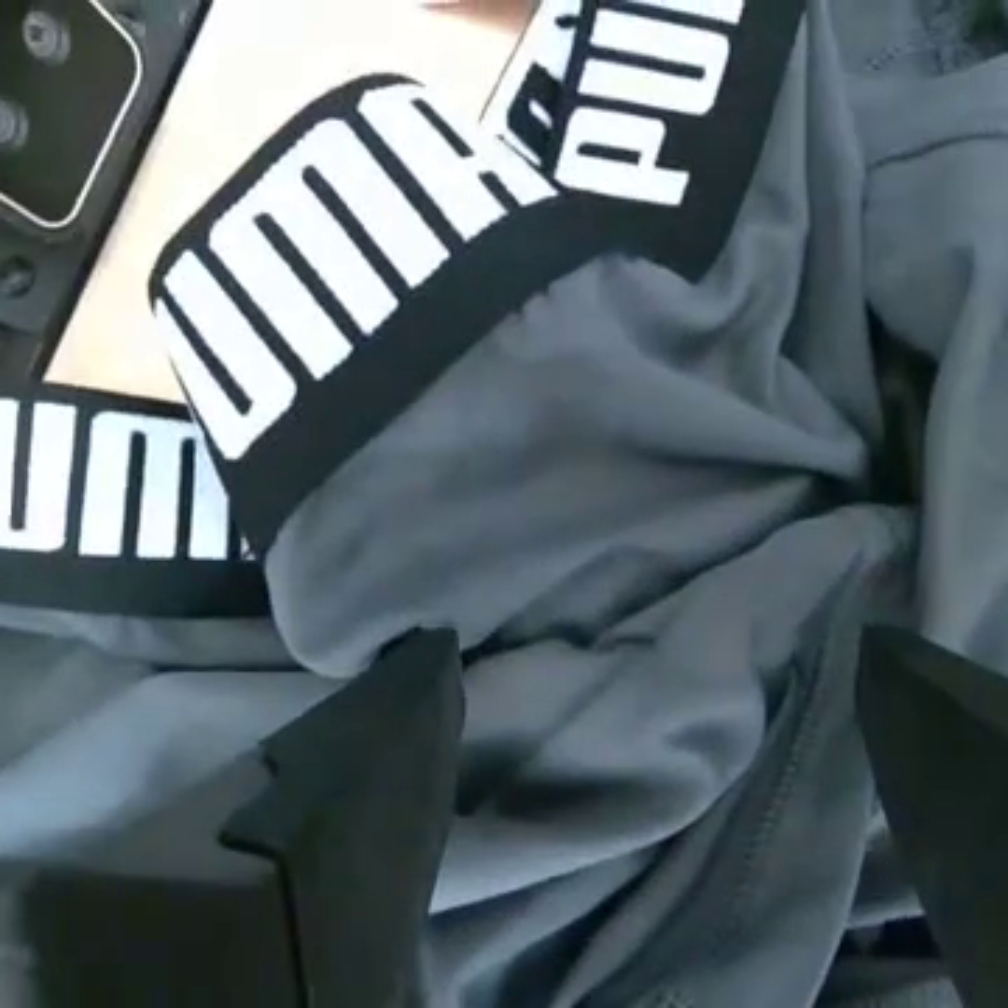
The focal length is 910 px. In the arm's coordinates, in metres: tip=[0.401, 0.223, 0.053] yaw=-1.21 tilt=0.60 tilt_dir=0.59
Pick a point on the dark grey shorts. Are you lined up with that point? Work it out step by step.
Dark grey shorts: at (740, 505)
Spot straight below the gripper: (682, 663)
Gap right in the picture ≈ 0.008 m
Gap up in the picture ≈ 0.022 m
Picture right, in the arm's axes = (cos(yaw), sin(yaw)) = (cos(-1.21), sin(-1.21)) = (0.353, -0.936)
Picture up, in the arm's axes = (-sin(yaw), cos(yaw)) = (0.936, 0.353)
Move = gap right * picture right + gap up * picture up = 0.008 * (0.353, -0.936) + 0.022 * (0.936, 0.353) = (0.023, 0.000) m
Goal = tip + move = (0.401, 0.223) + (0.023, 0.000) = (0.424, 0.223) m
Distance to move = sqrt(0.023^2 + 0.000^2) = 0.023 m
Lined up (within 0.02 m)? 0.023 >= 0.02, so no
